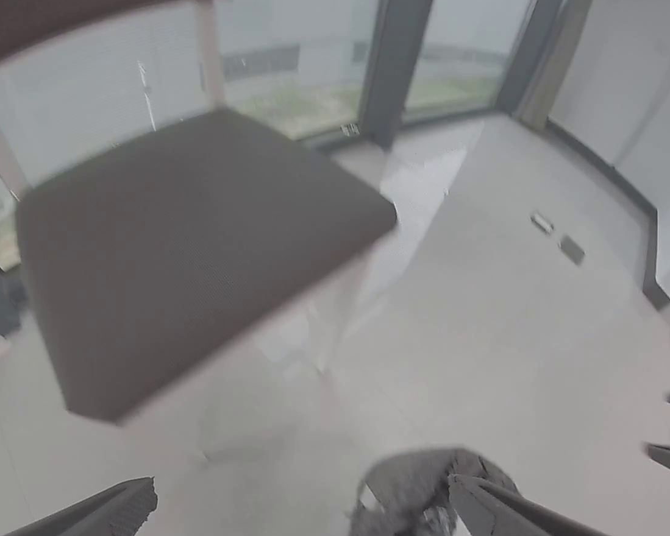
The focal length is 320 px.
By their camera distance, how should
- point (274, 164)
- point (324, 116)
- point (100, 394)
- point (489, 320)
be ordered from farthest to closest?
point (324, 116) > point (489, 320) > point (274, 164) > point (100, 394)

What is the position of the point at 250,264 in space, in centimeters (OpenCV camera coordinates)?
(-7.3, -0.4, 26.9)

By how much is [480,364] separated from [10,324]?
4.039 ft

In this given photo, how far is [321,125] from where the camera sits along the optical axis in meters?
1.235

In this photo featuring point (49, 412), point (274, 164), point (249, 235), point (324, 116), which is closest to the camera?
point (249, 235)

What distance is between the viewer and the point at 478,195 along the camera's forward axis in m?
1.293

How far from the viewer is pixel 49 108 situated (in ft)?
1.703

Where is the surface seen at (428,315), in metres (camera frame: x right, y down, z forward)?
(0.255, 0.122, 0.839)

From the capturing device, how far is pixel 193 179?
13.23 inches

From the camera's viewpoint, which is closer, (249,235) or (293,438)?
(249,235)

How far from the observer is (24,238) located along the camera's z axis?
25.1cm

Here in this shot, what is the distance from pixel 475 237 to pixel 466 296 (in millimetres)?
296

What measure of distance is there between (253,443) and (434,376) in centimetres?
45.3

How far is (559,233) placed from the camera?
127.9 cm

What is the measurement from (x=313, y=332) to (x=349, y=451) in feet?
0.963

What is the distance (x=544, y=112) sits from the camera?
1.994 m

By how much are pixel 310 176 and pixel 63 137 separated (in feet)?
2.250

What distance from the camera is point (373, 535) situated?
29.9cm

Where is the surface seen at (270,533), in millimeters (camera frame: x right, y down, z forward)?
(-107, 483, 439)

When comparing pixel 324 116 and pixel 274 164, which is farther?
pixel 324 116

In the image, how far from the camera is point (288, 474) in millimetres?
521

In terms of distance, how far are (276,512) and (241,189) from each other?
1.824 feet

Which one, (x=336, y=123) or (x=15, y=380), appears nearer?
(x=15, y=380)
